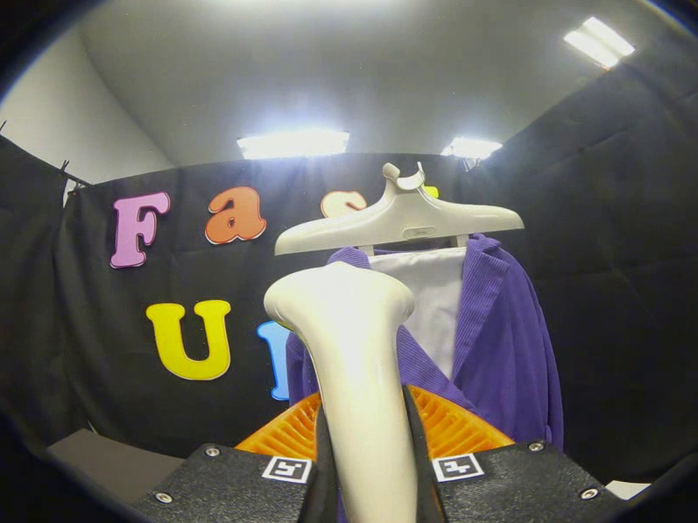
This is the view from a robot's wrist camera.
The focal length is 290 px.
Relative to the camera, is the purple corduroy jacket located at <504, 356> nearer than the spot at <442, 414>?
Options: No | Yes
No

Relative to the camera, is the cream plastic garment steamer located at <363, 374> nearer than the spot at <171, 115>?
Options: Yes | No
Yes

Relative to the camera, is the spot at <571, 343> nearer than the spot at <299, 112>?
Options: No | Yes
Yes

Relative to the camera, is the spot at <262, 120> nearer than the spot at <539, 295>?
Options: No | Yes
No

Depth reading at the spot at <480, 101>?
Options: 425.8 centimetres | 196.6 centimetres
196.6 centimetres

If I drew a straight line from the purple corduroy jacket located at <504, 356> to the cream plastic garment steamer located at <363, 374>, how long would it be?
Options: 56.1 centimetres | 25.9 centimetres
25.9 centimetres

